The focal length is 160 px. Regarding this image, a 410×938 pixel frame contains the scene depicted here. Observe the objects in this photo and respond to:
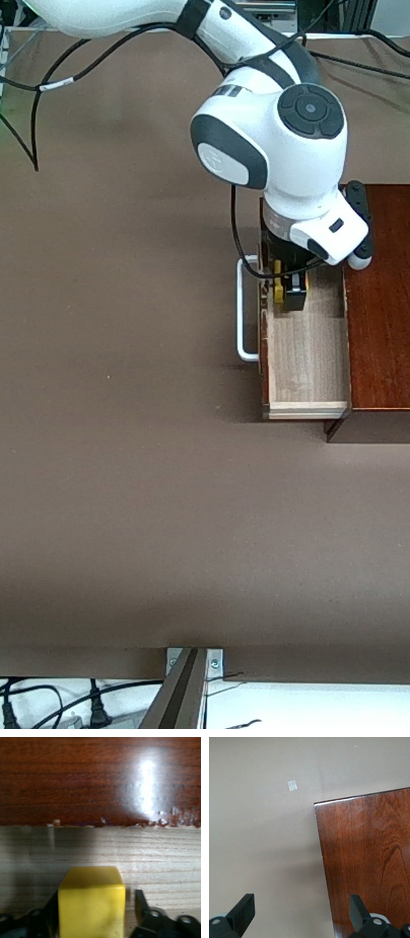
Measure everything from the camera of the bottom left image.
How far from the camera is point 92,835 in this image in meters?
0.162

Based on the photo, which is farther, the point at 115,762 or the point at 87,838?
the point at 87,838

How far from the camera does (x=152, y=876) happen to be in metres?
0.168

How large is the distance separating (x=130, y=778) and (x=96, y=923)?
10.4cm

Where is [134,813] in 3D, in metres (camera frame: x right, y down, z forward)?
(0.015, -0.011, 0.072)

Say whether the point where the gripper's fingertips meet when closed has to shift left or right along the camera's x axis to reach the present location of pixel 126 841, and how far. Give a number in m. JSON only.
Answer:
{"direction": "right", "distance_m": 0.025}

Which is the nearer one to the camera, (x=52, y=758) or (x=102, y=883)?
(x=52, y=758)

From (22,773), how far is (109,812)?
0.040m

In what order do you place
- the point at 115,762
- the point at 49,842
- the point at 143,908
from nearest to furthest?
the point at 115,762 → the point at 143,908 → the point at 49,842

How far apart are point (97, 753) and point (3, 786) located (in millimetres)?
42

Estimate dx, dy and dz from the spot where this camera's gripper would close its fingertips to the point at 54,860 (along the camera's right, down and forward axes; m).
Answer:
(-0.047, -0.038, 0.000)

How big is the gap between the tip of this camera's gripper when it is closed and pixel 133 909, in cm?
4.0

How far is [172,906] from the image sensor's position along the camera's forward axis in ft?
0.568

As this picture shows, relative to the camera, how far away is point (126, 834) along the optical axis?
16.2 centimetres

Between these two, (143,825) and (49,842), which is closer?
(143,825)

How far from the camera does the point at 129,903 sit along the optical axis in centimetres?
17.1

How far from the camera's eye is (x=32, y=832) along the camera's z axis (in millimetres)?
160

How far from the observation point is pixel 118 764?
0.070m

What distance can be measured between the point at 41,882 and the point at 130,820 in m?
0.130

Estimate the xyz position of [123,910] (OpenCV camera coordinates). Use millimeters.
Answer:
(17, 55, 120)

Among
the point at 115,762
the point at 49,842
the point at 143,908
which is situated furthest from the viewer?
the point at 49,842

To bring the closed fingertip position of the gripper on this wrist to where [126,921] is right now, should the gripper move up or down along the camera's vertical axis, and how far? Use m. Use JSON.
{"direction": "down", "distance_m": 0.023}

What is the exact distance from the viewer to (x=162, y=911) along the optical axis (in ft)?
0.364

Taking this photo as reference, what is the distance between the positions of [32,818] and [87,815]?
2.4 centimetres

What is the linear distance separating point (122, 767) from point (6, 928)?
11.4 centimetres

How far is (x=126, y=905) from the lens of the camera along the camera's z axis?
17.1 centimetres

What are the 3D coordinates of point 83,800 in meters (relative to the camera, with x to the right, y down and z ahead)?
(-0.007, -0.016, 0.072)
